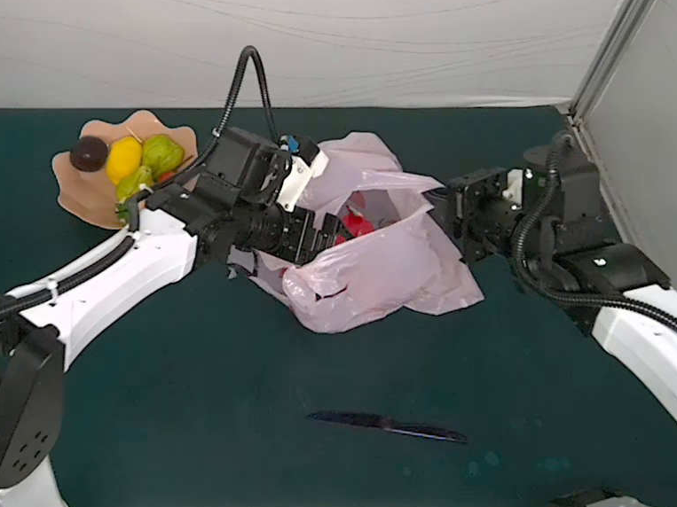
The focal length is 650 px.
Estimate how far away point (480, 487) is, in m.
0.821
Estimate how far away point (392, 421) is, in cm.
87.1
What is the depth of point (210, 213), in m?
0.639
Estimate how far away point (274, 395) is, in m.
0.897
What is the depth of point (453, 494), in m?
0.806
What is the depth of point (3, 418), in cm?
45.8
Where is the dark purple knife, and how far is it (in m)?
(352, 418), 0.872 m
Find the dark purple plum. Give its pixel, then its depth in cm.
(87, 154), 107.8 cm
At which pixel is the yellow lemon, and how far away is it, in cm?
(124, 153), 110.6 cm
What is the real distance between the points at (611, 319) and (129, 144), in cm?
78.6
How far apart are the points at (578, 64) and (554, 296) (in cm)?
78.8
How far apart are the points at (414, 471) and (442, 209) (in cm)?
35.5
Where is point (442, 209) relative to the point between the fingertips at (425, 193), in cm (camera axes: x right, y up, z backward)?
-0.1, -1.6, 7.4
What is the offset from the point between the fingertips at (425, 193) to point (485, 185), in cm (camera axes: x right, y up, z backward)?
4.1, 1.2, 9.6
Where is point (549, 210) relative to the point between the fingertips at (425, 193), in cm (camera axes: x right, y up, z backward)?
6.1, -0.8, 20.5
